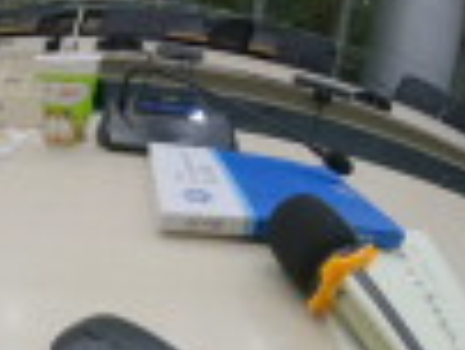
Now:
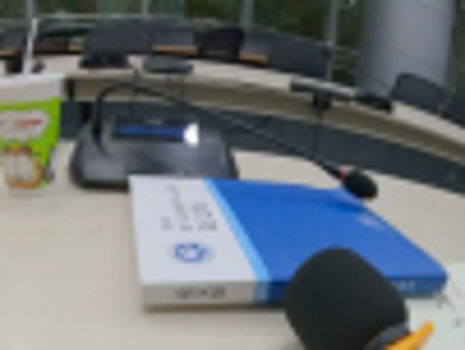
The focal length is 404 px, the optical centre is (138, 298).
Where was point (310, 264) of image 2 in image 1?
[284, 204]
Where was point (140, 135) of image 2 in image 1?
[158, 111]
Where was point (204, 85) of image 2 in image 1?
[214, 73]
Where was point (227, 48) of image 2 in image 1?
[237, 39]
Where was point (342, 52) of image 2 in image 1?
[353, 52]
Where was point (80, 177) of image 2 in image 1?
[107, 140]
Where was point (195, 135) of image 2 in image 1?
[204, 115]
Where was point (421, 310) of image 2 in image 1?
[379, 258]
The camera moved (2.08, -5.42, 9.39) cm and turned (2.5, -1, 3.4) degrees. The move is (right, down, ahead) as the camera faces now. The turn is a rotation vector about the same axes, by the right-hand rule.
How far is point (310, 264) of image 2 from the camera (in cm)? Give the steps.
Match in image 1: (284, 204)
Lens distortion: too large to triangulate
Depth by eye ≈ 23.5 cm
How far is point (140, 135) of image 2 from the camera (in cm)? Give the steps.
Match in image 1: (158, 111)
Lens distortion: too large to triangulate
Depth by eye ≈ 48.6 cm
